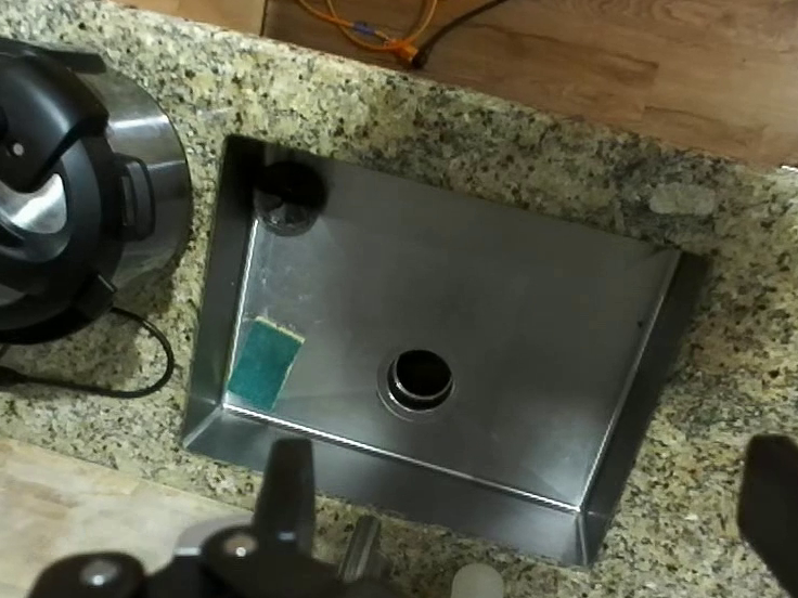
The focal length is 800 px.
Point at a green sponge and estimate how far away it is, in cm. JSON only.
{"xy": [272, 345], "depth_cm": 104.4}
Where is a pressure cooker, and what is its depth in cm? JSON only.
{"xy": [21, 187], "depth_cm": 62.3}
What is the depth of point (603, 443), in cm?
101.3
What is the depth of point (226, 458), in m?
0.974
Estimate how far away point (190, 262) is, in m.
0.875
